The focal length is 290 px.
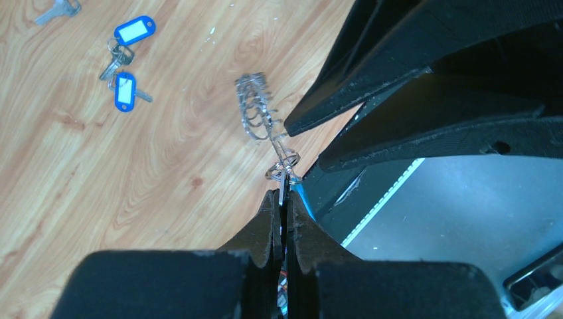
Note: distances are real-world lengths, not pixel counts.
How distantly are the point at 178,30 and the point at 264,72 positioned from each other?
11.4 cm

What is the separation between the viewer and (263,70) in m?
0.370

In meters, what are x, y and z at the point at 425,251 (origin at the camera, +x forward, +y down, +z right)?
(0.486, 0.152, 0.237)

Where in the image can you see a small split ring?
(281, 168)

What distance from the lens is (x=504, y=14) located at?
2.80 inches

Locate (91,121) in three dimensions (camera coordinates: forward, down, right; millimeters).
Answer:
(359, -51, -247)

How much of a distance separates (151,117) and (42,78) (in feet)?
0.419

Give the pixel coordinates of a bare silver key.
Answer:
(57, 10)

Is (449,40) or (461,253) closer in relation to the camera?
(449,40)

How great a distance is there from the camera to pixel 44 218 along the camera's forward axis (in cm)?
38.4

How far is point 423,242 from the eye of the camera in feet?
1.573

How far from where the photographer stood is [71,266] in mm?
409

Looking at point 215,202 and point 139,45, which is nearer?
point 139,45

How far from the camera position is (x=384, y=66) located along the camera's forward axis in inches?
3.88

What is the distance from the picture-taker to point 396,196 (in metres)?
0.447

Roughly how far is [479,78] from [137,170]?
0.390m

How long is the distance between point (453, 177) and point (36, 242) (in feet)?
2.028

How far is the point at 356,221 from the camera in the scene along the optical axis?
0.448m

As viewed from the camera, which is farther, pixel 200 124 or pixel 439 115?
pixel 200 124
